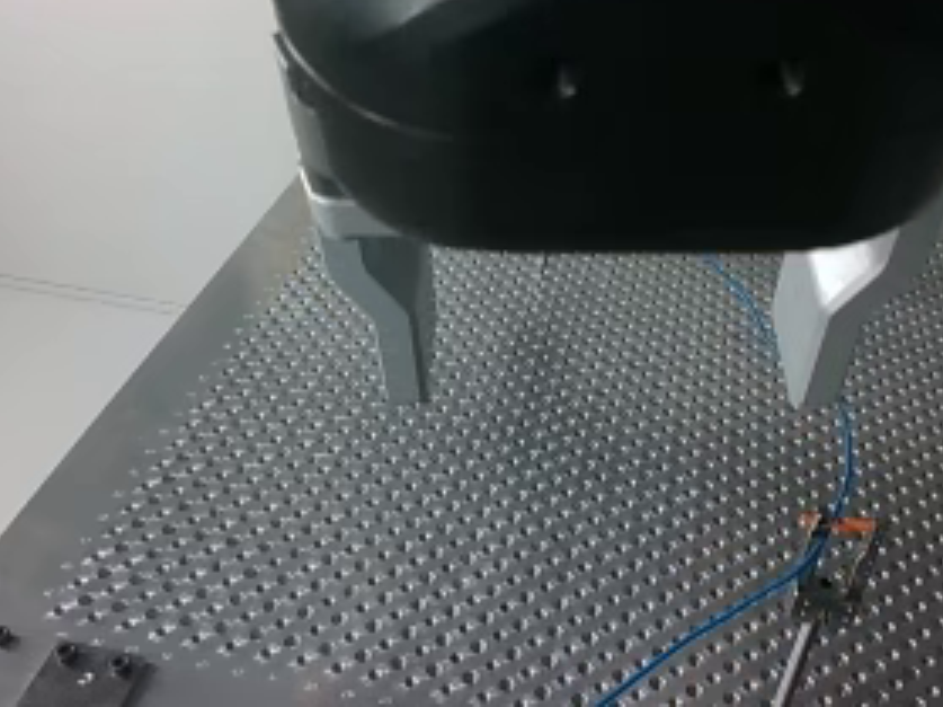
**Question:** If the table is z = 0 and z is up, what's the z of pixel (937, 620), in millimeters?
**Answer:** Its height is 0 mm.

